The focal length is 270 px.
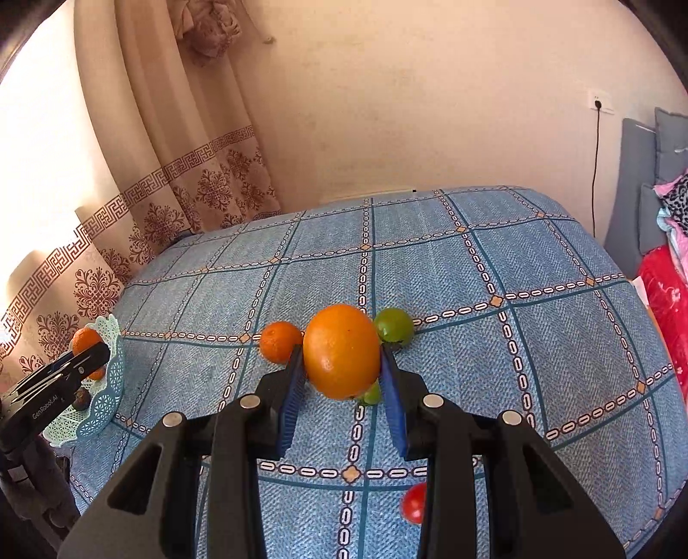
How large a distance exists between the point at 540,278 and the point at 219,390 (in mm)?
333

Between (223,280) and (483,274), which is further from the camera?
(223,280)

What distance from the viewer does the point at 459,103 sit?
731mm

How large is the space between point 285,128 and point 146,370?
97.0 centimetres

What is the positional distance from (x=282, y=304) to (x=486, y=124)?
98.9 centimetres

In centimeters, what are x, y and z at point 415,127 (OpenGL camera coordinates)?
(27.5, 57.8, -83.1)

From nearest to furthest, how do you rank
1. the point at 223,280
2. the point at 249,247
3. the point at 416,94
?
the point at 223,280
the point at 249,247
the point at 416,94

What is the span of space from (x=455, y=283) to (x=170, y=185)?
69.5 centimetres

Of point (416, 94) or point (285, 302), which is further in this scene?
point (416, 94)

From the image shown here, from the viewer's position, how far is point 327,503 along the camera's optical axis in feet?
0.43

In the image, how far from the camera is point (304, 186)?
1063 mm

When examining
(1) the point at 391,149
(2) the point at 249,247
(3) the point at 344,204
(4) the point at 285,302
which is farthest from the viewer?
(1) the point at 391,149

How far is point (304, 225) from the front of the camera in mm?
428

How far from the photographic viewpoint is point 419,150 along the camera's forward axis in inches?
34.87

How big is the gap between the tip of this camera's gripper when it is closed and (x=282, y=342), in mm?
100

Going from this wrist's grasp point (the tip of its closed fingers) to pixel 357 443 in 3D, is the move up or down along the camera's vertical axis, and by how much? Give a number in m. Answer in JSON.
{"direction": "down", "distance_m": 0.076}

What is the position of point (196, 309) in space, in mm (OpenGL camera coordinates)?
(-190, -34, -311)

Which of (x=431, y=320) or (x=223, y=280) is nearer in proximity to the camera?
(x=431, y=320)

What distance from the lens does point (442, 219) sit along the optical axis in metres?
0.34

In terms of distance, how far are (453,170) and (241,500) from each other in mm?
1099

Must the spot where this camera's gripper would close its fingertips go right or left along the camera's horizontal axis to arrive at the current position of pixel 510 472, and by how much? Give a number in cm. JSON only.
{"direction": "right", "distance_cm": 4.0}

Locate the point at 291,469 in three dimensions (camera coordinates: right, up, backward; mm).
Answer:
(-36, -134, -155)

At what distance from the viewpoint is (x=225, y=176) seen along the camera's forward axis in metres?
0.70

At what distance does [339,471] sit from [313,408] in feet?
0.18

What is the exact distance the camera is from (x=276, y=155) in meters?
0.98

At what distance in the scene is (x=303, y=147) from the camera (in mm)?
948

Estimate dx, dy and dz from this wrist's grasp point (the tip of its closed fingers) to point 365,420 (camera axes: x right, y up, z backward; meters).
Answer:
(0.016, -0.063, -0.045)
